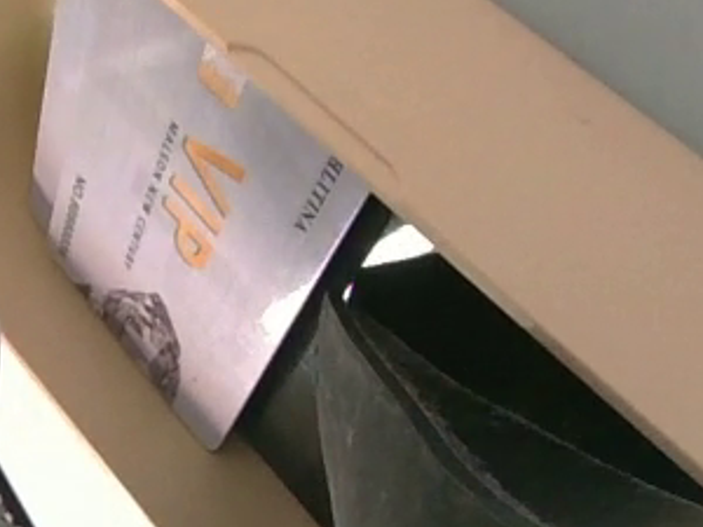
Depth comparison between point (385, 504) and point (205, 87): which is farther? Point (205, 87)
For this image, is point (144, 509) less than 10 inches away from the camera? Yes
Depth to point (350, 1), please. Write numbers in words. Five inches
Which is further into the scene, point (97, 275) or point (399, 127)? Point (97, 275)
